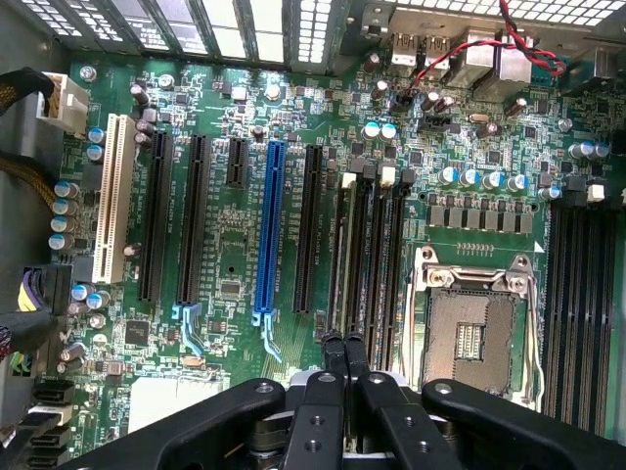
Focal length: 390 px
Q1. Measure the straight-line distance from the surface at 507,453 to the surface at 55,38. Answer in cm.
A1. That's roughly 26.2 cm.

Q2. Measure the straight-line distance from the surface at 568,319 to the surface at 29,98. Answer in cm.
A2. That's roughly 31.2 cm.

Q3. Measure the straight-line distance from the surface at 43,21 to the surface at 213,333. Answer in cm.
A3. That's roughly 17.6 cm.

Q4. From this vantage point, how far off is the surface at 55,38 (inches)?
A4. Around 7.9 in.

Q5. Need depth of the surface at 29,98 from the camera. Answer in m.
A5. 0.192 m, roughly.

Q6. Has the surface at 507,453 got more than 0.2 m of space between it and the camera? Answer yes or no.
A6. no

